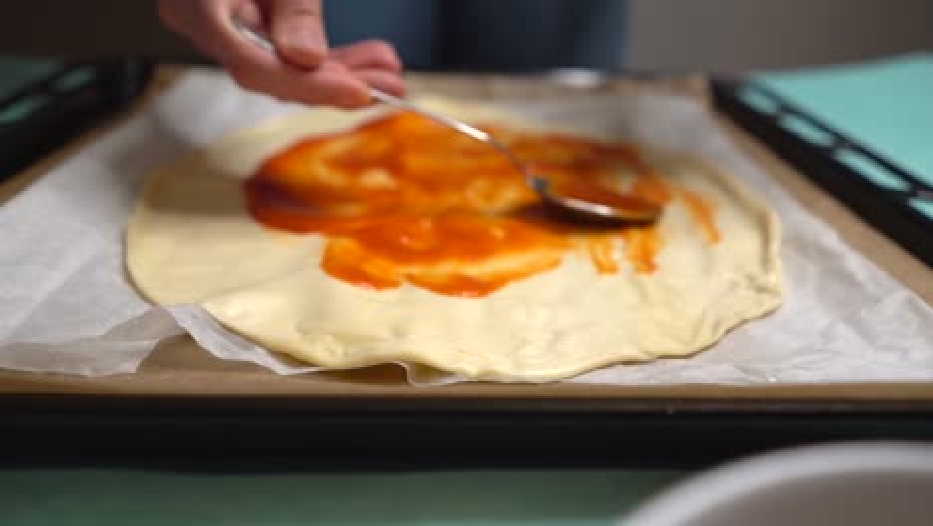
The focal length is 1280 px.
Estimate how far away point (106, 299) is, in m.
0.546
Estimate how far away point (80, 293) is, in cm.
54.6
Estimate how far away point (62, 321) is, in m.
0.524
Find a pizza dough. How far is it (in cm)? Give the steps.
Position in the image: (455, 327)
Edge pixels: (126, 244), (778, 291)
Size in the image = sqrt((778 - 126)^2 + (291 - 244)^2) = 654 px
Real size: about 29.0 cm
Distance from the camera = focal length * real size / size in the image = 1280 * 29.0 / 654 = 56.8 cm
